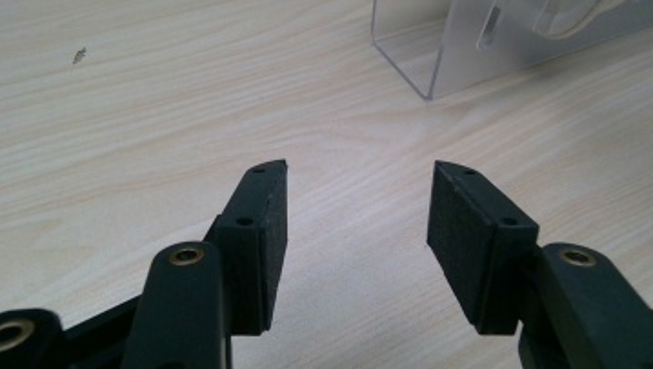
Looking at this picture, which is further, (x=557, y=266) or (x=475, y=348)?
(x=475, y=348)

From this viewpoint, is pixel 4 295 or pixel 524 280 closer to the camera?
pixel 524 280

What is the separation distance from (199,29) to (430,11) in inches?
5.98

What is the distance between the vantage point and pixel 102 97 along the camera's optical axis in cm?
22.7

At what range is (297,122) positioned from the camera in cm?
21.5

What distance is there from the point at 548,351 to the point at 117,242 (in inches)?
6.54

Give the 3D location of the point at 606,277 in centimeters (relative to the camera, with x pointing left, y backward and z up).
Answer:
(-4.8, -6.6, -1.6)

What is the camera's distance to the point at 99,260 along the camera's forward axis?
0.546 ft

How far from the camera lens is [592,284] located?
0.210ft

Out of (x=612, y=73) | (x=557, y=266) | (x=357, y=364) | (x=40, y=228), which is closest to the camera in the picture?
(x=557, y=266)

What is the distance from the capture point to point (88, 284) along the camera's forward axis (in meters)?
0.160

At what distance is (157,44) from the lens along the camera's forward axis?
0.257 metres

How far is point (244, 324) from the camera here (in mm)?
84

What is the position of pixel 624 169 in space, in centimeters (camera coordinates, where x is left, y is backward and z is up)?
(-15.1, -19.5, 0.7)

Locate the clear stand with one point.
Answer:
(468, 39)

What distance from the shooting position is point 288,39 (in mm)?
260

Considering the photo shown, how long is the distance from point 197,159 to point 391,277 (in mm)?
111

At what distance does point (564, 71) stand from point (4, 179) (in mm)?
313
